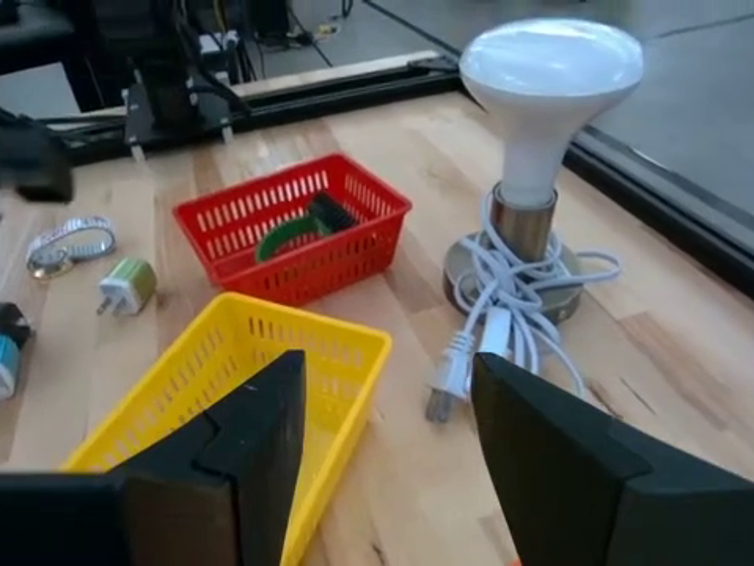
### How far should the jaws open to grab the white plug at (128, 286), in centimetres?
Approx. 4cm.

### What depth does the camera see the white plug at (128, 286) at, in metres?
Approx. 0.37m.

